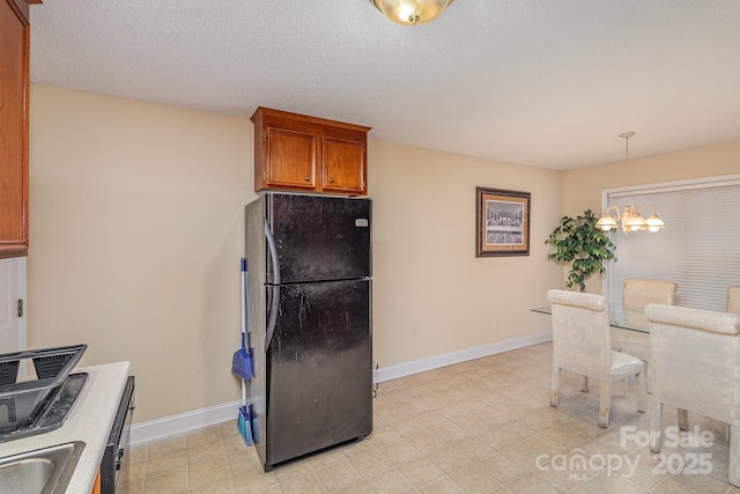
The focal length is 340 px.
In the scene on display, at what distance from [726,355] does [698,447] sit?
2.81ft

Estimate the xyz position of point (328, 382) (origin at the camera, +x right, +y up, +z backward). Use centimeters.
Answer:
(-27, -89, -226)

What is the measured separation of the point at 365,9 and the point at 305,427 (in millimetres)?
2313

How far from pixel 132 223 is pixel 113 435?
65.7 inches

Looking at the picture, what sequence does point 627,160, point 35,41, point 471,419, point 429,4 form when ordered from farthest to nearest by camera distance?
point 627,160
point 471,419
point 35,41
point 429,4

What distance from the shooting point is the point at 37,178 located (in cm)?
213

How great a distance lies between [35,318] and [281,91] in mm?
2088

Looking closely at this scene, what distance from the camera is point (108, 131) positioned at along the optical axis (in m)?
2.31

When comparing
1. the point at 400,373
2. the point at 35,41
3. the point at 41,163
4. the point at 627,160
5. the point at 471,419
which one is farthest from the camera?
the point at 627,160

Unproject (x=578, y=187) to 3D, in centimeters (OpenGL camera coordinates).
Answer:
(287, 81, -473)

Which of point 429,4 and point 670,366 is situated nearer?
point 429,4

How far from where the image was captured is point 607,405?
2498mm

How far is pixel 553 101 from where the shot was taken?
8.05ft

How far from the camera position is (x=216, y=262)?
104 inches

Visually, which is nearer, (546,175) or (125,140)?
(125,140)

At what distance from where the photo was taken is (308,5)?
57.1 inches

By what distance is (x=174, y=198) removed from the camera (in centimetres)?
250

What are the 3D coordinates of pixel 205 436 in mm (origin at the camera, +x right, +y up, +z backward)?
(-1191, -1370, -2484)

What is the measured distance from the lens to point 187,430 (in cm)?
254

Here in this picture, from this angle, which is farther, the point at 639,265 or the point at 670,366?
the point at 639,265

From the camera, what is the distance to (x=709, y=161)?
355 cm

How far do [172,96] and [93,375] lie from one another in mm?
1775

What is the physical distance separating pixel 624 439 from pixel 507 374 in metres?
1.26
